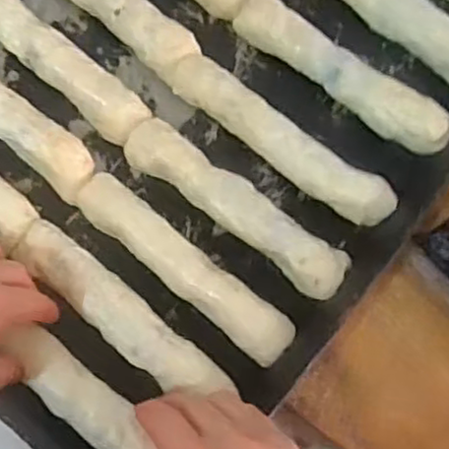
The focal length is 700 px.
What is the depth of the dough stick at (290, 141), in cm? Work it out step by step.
Opposite edges: (168, 66), (388, 217)
Physical size ≈ 19.6 cm
Size in pixels = √((388 − 168)² + (217 − 66)²) = 267 px
Depth = focal length × physical size / size in pixels = 700 × 19.6 / 267 = 51.4 cm
